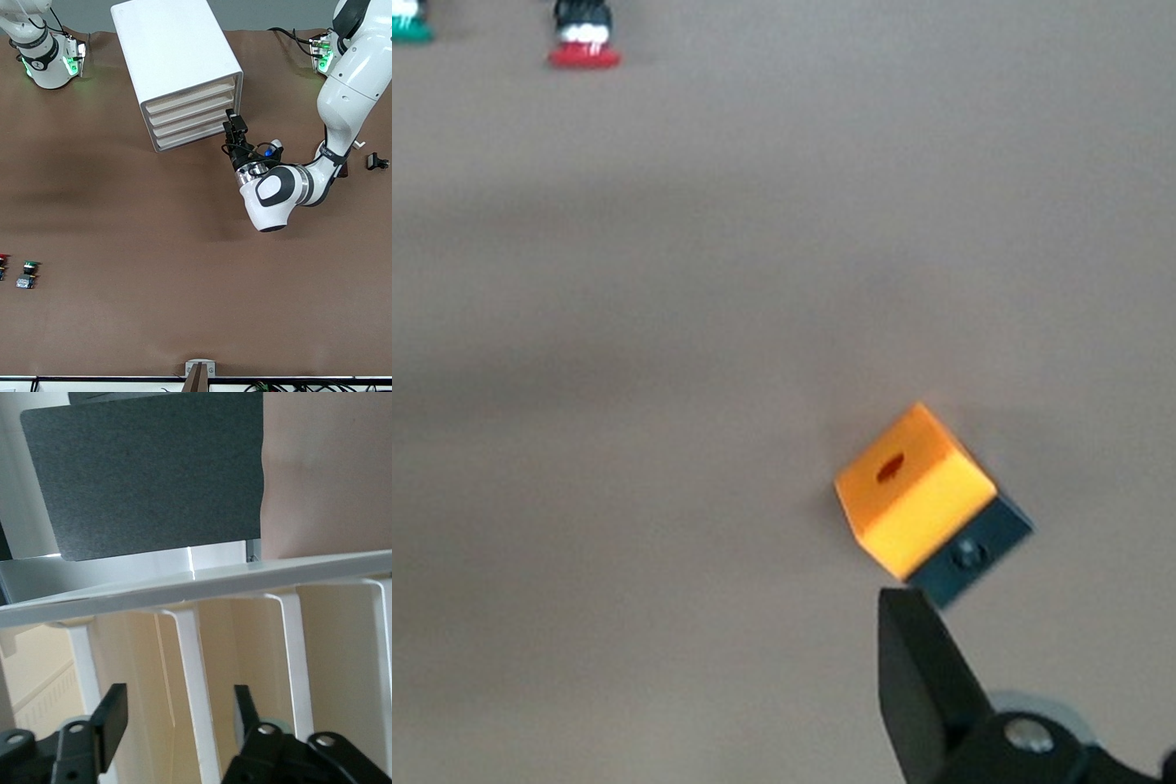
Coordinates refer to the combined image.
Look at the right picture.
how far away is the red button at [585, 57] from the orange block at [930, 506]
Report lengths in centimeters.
That's roughly 29.8 cm.

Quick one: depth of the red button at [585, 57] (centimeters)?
About 47.3 cm from the camera.

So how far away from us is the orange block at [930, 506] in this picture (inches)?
Somewhere near 18.7 in.

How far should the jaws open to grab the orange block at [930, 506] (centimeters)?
Somewhere near 9.5 cm.

